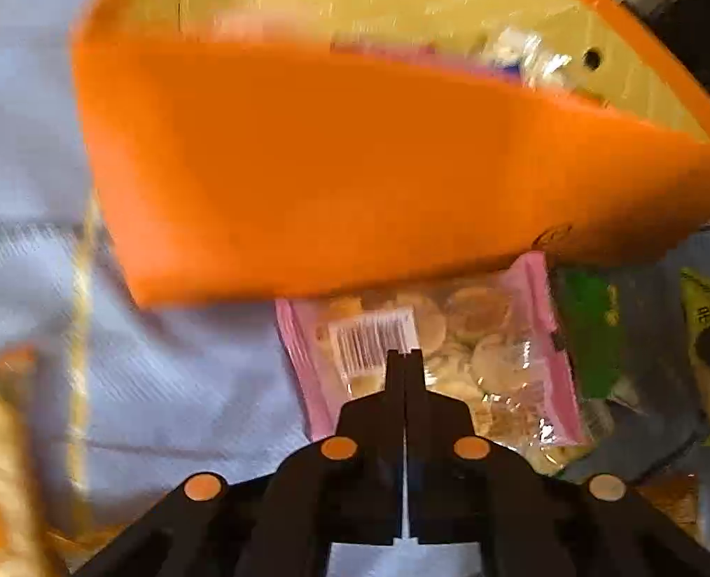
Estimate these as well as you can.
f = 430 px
- closest to lens, the pink cookie bag @ 451,350 or pixel 146,346: pixel 146,346
- Euclidean pixel 681,351–the pink cookie bag @ 451,350 (cm): 15
- pixel 258,335 camera distance (cm): 13
